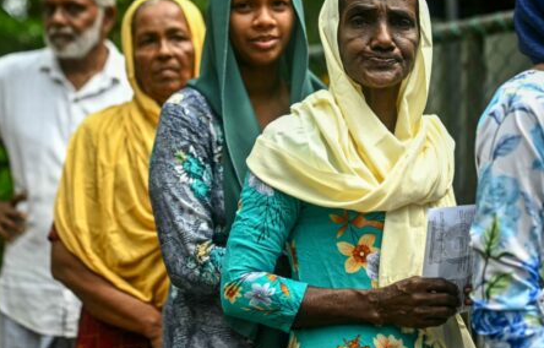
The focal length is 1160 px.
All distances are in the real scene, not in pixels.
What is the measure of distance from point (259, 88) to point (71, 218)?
33.7 inches

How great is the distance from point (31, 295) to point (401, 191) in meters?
2.22

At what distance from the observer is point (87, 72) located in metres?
4.60

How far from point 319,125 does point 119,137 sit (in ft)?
4.13

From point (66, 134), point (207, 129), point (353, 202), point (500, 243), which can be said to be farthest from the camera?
point (66, 134)

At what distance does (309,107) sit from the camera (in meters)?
2.57

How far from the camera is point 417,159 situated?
2.48 m

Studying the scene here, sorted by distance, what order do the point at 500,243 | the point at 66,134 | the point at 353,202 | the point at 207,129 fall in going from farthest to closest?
the point at 66,134, the point at 207,129, the point at 353,202, the point at 500,243

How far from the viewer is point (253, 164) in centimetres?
253

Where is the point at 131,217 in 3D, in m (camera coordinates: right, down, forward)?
(-0.42, 0.13, 3.52)

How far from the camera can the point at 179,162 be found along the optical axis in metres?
2.82

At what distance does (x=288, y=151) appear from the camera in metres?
2.49

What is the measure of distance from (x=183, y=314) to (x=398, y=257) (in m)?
0.66

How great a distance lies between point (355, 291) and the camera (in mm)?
2414

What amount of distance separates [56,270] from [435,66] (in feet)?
5.02

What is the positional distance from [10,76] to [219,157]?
1.98 metres

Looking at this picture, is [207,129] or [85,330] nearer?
[207,129]

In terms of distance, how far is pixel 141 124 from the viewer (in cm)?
363

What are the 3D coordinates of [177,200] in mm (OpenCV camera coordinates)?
(-227, 63, 2780)

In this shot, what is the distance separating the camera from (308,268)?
2516 mm

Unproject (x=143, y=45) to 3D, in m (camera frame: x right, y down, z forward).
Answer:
(-0.41, -0.41, 3.66)

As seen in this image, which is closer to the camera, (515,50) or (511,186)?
(511,186)

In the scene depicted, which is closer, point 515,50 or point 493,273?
point 493,273
